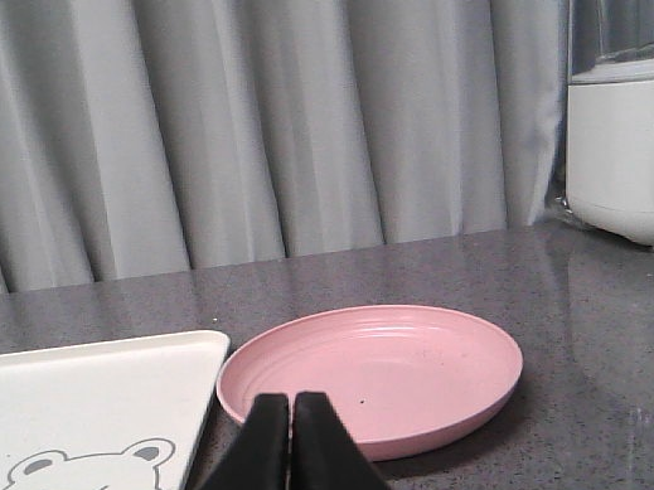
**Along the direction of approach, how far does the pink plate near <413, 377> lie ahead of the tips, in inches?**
11.0 in

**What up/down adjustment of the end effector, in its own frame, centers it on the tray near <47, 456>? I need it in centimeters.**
down: 17.9 cm

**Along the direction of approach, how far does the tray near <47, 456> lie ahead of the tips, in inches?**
9.4 in

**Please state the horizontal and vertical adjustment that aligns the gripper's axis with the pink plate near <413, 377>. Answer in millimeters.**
right: 87 mm, down: 145 mm

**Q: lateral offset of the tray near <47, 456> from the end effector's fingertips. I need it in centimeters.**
left: 15.6 cm

